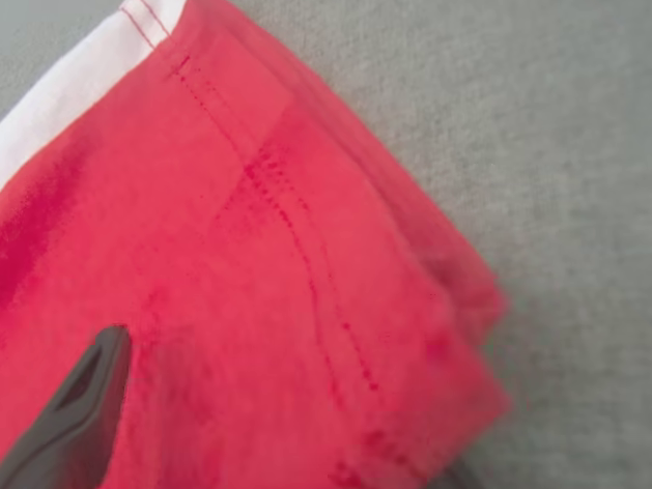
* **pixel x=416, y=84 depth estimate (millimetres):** 127
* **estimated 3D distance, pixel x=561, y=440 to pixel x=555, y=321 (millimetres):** 19
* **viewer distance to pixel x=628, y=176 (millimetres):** 100
